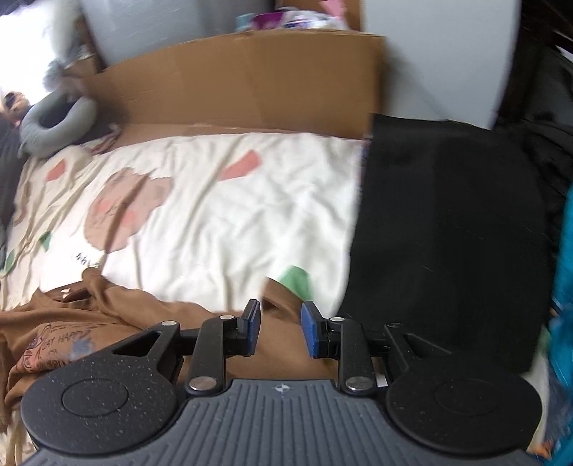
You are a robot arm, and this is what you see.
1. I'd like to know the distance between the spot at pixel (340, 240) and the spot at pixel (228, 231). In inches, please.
I'd say 6 in.
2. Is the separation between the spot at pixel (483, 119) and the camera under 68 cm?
yes
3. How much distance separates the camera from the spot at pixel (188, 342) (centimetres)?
It's roughly 9 cm from the lens.
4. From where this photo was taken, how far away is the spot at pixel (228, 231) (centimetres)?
About 38 cm.
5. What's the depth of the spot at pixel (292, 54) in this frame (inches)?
Somewhere near 14 in.
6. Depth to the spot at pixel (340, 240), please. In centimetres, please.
The depth is 34 cm.
